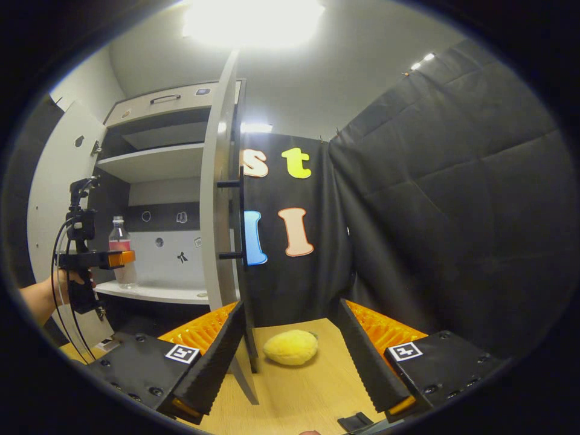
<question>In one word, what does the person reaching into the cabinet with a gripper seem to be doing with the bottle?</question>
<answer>Grasping</answer>
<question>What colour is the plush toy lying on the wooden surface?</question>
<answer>Yellow</answer>
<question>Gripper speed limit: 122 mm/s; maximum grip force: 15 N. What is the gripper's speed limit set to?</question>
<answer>122 mm/s</answer>
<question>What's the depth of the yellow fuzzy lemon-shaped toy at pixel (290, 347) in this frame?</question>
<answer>Approximately 473 mm</answer>
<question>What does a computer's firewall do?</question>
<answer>Filters network traffic</answer>
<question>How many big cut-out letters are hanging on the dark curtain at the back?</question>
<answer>Four</answer>
